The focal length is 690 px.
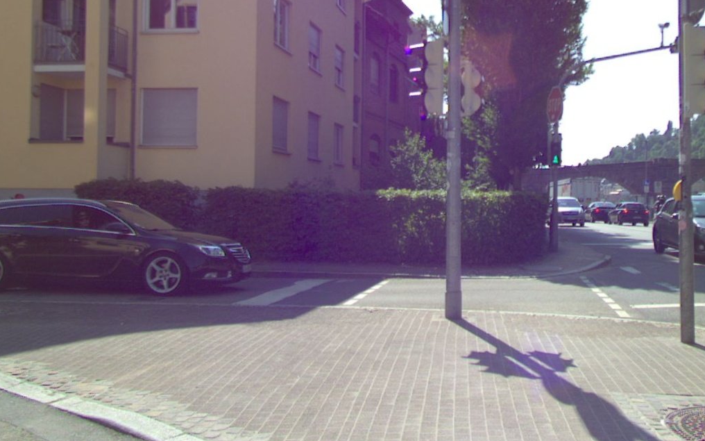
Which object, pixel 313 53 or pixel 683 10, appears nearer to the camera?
pixel 683 10

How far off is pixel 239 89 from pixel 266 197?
3.34 meters

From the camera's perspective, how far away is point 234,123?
56.8 ft

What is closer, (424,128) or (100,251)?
(100,251)

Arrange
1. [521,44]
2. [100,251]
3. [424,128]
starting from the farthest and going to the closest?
[424,128]
[521,44]
[100,251]

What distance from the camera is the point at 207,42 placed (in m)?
17.4

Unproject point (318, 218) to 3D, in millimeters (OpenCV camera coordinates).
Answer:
(-710, -46, 15225)

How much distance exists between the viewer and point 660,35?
15.9 m

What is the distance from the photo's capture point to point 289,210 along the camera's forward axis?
1541 cm

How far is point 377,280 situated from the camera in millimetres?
13566

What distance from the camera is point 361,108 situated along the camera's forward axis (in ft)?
94.8

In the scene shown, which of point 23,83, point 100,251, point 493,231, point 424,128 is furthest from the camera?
point 424,128

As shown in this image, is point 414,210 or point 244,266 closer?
point 244,266

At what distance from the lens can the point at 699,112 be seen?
6309 mm

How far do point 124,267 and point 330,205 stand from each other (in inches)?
212

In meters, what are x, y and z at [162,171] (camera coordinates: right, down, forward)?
(-4.66, -1.20, 17.77)

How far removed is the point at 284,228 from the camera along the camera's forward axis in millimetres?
15591

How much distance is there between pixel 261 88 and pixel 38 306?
970cm

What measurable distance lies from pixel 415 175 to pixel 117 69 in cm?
921

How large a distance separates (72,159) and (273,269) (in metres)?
5.91

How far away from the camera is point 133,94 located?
58.3 ft

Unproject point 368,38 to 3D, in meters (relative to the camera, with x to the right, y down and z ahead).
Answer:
(0.74, -7.61, 29.53)

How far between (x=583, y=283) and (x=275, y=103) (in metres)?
10.0
